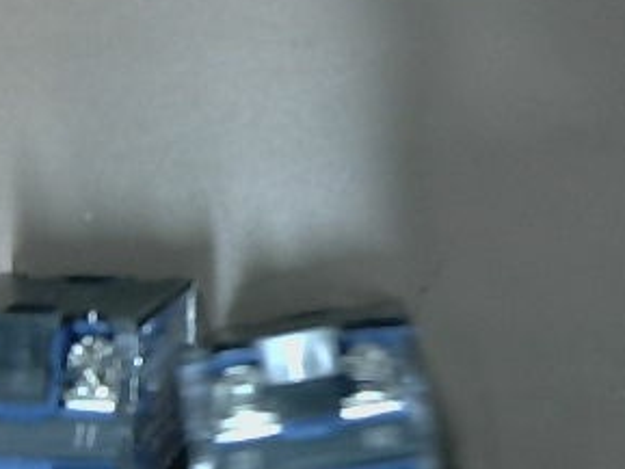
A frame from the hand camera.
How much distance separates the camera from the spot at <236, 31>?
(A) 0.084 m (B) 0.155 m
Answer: B
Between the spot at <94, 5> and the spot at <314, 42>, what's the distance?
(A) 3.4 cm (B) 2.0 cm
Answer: A
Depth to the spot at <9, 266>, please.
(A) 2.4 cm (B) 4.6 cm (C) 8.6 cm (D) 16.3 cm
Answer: D
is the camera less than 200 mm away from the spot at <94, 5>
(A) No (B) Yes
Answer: B
